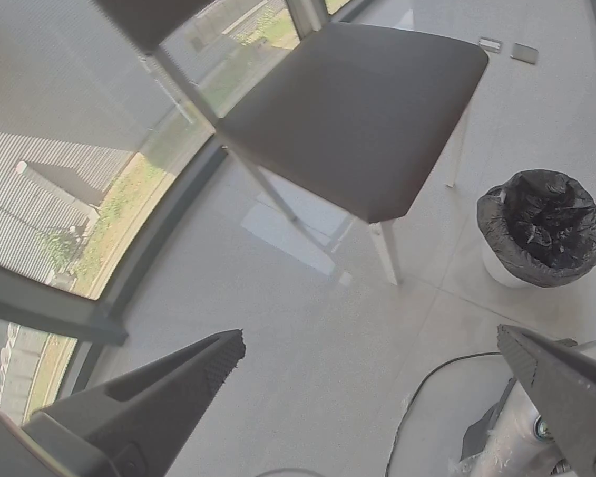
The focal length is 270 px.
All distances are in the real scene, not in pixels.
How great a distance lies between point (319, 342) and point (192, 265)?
55.3 cm

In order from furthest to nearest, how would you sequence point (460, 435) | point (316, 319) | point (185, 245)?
point (185, 245), point (316, 319), point (460, 435)

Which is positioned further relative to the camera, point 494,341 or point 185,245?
point 185,245

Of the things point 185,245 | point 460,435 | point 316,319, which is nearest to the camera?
point 460,435

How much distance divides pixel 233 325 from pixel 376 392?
0.467m

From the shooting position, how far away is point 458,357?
58.6 centimetres

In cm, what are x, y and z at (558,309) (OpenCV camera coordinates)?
(68.0, 22.5, 52.3)

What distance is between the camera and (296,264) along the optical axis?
879 mm

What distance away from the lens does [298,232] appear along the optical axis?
0.937 metres

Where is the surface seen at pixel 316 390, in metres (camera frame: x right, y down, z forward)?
(0.034, 0.395, 0.675)

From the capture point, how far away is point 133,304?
3.328ft

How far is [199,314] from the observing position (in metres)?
0.901

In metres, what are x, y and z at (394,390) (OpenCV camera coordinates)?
(0.221, 0.383, 0.609)

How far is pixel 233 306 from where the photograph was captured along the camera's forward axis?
0.877 m

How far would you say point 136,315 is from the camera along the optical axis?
0.987m

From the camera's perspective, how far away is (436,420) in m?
0.536

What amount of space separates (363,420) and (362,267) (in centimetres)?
41.6

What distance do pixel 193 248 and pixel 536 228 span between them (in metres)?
1.102

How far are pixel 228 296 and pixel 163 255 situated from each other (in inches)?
15.11

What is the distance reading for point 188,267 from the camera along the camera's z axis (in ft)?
3.334

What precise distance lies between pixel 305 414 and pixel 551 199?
80.0 cm

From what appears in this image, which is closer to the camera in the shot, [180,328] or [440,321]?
[440,321]

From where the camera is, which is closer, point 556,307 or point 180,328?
point 556,307
